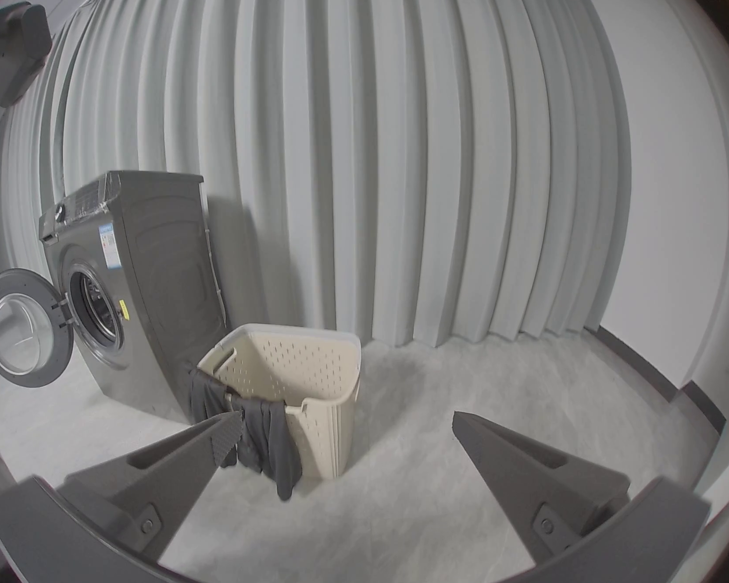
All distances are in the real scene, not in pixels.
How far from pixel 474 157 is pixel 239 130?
1.048 m

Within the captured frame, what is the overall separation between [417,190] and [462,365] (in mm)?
824

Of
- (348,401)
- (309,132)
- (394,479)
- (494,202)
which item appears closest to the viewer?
(348,401)

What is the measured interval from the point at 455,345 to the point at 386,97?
4.037ft

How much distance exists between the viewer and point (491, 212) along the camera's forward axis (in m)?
0.948

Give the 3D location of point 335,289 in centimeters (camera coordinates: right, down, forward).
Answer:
(-13.7, -1.1, 108.7)

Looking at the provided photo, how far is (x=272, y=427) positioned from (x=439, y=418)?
61.4 centimetres

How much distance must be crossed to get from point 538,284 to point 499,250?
0.358 meters

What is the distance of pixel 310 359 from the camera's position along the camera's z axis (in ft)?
2.169

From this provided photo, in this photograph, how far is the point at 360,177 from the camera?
2.799 ft

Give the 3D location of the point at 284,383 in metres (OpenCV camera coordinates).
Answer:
(-0.269, 0.316, 0.714)

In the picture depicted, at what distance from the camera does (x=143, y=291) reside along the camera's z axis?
0.450 m

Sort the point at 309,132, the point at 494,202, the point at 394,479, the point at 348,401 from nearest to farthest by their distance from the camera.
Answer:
the point at 348,401, the point at 394,479, the point at 309,132, the point at 494,202

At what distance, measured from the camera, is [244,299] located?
1.044 meters

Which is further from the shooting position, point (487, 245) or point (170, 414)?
point (487, 245)

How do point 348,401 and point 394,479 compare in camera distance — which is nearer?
point 348,401

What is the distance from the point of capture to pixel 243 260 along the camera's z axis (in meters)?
0.995

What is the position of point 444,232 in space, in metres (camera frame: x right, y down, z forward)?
(0.351, -0.258, 0.970)

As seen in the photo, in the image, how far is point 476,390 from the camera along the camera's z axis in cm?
87.1

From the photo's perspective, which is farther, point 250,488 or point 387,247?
point 387,247

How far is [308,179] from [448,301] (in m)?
0.828

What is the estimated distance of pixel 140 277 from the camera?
0.438 metres

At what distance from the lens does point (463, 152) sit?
826 mm
